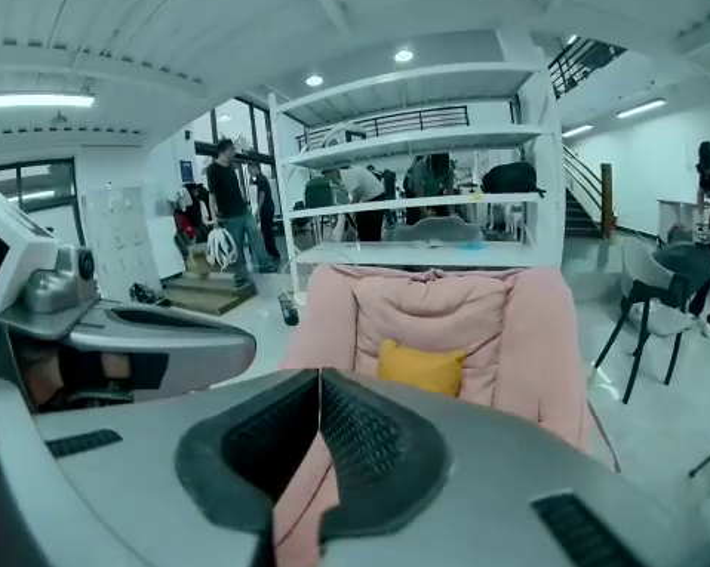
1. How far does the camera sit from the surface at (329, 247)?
Approx. 197.6 centimeters
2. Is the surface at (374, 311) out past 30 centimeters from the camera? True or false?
True
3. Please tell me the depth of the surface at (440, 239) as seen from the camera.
Approx. 191.8 centimeters
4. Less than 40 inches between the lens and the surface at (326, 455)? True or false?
True
